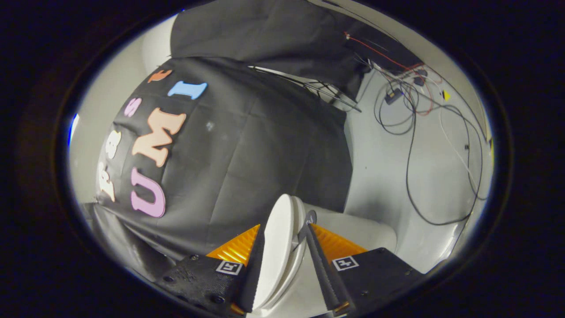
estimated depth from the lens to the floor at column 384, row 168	14.5 inches
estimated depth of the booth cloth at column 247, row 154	22.6 inches
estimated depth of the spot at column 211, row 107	22.9 inches
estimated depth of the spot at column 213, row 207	20.7 inches
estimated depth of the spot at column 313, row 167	24.3 inches
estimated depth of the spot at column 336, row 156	25.3 inches
